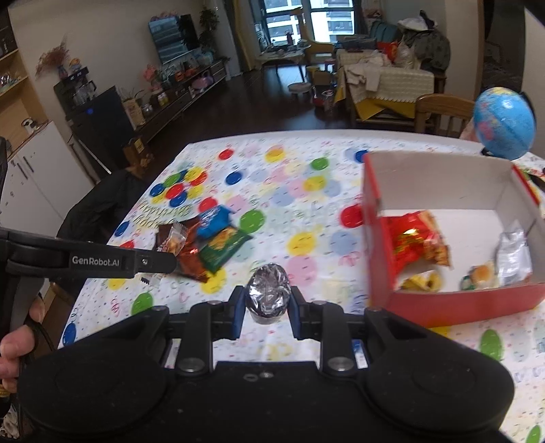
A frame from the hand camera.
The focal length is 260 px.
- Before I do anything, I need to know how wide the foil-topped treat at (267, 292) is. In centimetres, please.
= 2.4
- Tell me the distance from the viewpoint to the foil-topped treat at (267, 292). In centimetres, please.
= 13.5
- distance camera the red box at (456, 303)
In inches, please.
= 7.5
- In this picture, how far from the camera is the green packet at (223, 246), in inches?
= 15.4
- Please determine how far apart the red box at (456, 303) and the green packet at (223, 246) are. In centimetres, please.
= 32.7
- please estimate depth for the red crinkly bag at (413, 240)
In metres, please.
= 0.275
